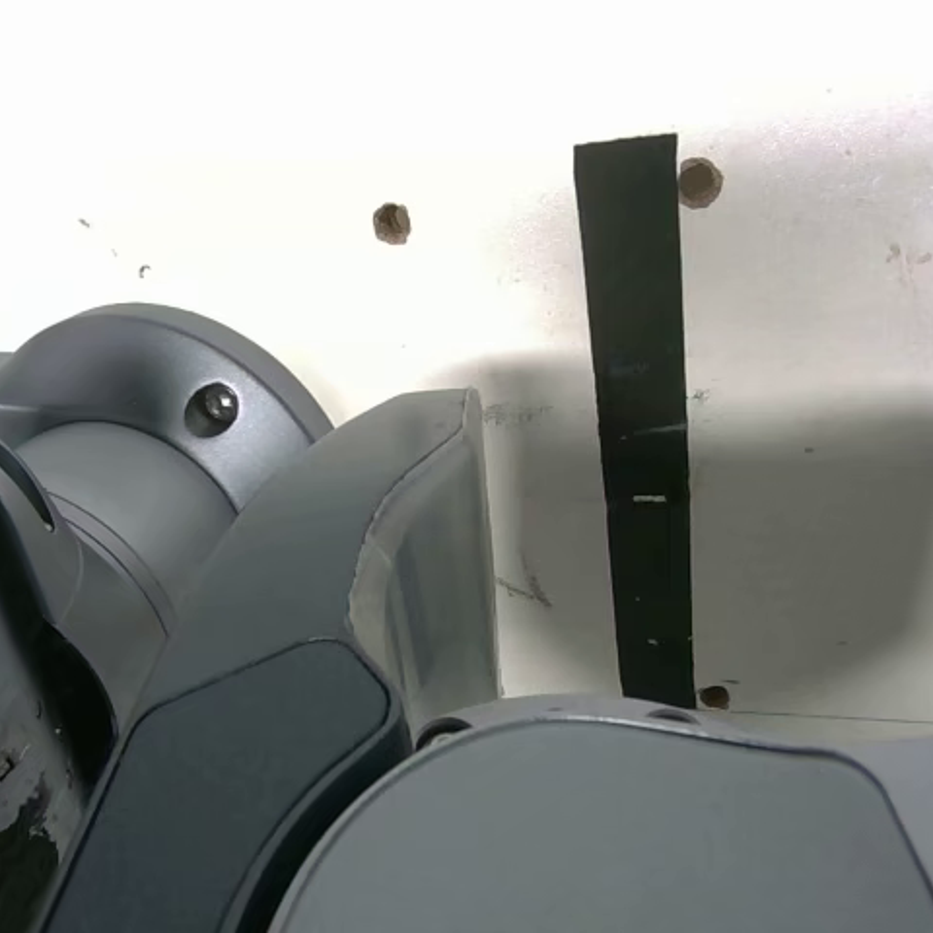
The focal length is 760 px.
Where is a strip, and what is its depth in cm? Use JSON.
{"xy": [622, 179], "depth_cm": 15.1}
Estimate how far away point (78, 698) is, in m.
0.132
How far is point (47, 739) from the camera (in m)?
0.122
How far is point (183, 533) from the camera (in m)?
0.167
